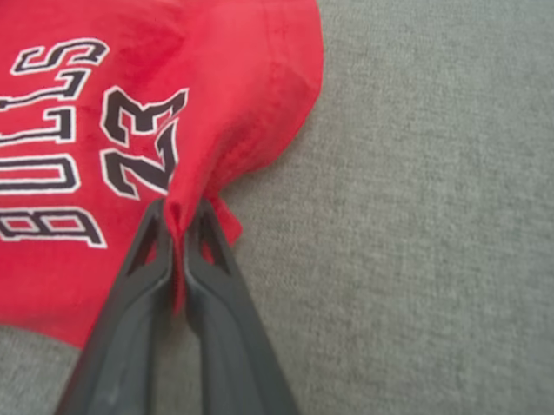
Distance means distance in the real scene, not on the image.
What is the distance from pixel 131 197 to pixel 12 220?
29 mm

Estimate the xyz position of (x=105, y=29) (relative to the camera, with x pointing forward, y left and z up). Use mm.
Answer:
(112, 47, 50)

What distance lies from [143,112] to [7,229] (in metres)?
0.045

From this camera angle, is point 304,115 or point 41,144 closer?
point 41,144

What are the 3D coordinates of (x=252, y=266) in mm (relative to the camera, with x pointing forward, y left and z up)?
(108, 6, -15)

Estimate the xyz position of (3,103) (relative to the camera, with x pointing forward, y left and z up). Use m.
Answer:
(0.096, 0.068, 0.026)

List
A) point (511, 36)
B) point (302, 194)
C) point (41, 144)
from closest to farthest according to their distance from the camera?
point (41, 144)
point (302, 194)
point (511, 36)

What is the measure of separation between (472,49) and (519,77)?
1.9cm

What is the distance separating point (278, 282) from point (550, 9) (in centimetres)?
16.7

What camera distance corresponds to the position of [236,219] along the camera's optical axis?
114mm

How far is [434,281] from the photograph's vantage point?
0.109 metres

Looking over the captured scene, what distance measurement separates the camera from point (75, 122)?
9.5cm

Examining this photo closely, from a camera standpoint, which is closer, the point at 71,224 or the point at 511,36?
the point at 71,224

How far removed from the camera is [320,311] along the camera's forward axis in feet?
0.338

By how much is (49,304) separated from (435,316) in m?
0.089

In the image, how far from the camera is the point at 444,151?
134 mm

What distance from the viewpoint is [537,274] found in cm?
11.2

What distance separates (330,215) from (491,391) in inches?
2.01

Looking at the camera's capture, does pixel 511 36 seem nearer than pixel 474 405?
No

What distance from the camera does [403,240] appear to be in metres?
0.115

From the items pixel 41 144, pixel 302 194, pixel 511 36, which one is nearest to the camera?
pixel 41 144

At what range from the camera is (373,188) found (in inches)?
4.87

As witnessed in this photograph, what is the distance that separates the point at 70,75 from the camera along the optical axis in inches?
3.97
